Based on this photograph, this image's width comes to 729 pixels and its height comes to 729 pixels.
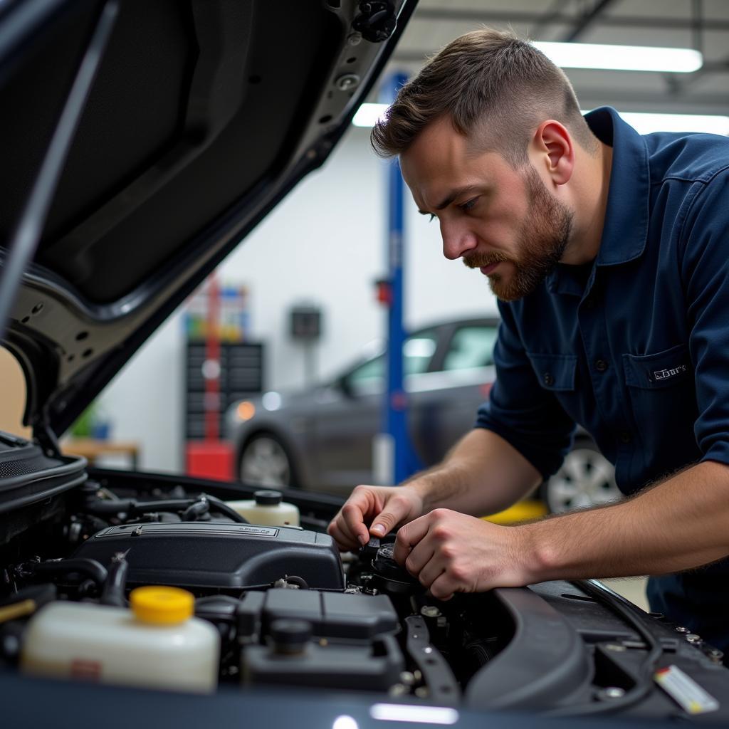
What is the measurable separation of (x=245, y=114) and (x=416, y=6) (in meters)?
0.36

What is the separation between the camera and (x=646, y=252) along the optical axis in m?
1.36

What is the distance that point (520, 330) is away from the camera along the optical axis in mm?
1694

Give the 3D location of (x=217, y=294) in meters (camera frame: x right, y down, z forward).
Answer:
(-1.54, -0.73, 8.34)

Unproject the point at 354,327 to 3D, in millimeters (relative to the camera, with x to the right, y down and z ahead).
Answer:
(-110, -419, 9102)

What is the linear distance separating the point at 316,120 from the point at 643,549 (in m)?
0.94

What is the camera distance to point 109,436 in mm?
7855

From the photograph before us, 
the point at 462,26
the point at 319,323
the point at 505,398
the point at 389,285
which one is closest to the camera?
the point at 505,398

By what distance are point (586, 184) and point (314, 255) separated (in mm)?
7731

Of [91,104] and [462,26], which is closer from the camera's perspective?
[91,104]

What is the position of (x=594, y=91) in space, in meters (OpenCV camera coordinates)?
(2.58, -3.05, 8.90)

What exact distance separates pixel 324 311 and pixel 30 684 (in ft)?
27.8

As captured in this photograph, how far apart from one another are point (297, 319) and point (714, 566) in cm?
756

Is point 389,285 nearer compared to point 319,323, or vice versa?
point 389,285

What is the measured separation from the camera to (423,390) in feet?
15.8

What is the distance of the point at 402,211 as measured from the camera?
4.54m

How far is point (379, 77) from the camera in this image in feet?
4.66

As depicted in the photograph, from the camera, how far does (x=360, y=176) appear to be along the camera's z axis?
30.0 ft

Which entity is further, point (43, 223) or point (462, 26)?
point (462, 26)

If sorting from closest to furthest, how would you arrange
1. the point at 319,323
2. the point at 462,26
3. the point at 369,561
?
the point at 369,561 → the point at 462,26 → the point at 319,323

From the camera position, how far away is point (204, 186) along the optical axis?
1533 mm

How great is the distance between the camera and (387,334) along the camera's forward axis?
15.2 ft

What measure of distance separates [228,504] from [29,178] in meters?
0.72
